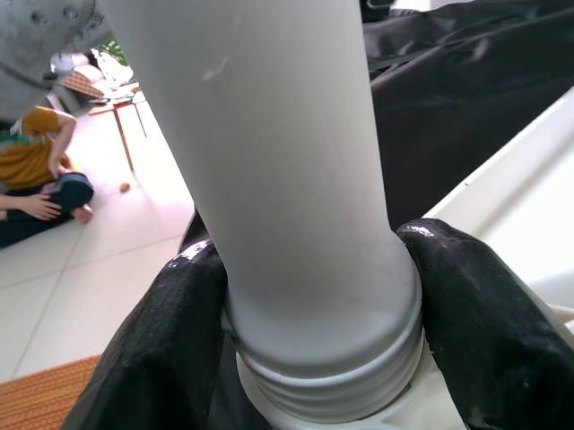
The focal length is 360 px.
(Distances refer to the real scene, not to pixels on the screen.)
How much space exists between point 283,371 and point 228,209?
35 millimetres

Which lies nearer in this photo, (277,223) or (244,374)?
(277,223)

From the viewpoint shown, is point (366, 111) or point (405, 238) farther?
point (405, 238)

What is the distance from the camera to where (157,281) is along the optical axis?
7.4cm

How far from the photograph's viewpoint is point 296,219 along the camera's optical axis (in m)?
0.061

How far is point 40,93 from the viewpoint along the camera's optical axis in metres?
0.237

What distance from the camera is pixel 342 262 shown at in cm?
6.6

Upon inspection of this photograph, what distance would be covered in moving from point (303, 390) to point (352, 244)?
31mm

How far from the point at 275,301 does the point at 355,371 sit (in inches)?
0.80

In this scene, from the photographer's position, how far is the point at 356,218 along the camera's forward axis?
0.065m

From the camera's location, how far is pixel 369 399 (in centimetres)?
7.4

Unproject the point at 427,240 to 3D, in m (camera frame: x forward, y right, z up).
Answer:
(0.078, 0.030, -0.006)

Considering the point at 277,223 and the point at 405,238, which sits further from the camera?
the point at 405,238

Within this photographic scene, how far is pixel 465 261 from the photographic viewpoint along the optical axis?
0.221 feet

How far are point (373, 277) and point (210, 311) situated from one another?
32 mm

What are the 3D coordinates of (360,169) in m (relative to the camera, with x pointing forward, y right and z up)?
(0.063, 0.013, 0.007)

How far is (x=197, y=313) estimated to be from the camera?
67 millimetres

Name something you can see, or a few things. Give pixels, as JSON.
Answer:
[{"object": "person", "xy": [36, 171]}, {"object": "small side table", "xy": [119, 102]}]
